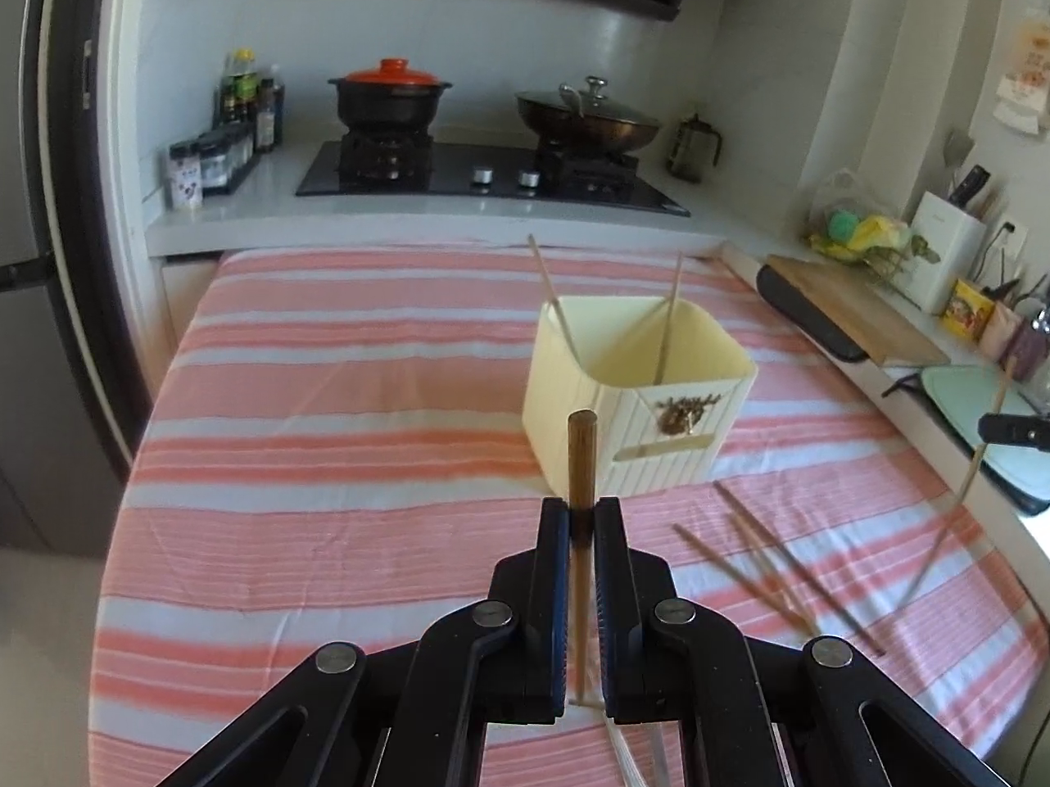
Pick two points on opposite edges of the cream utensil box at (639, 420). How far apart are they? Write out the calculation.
Real span ≈ 17.8 cm
Edge pixels: (639, 493), (641, 297)
Span in pixels = √((641 − 639)² + (493 − 297)²) = 196 px
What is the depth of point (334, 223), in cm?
66.5
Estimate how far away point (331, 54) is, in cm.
91.6
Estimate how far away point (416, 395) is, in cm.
47.1
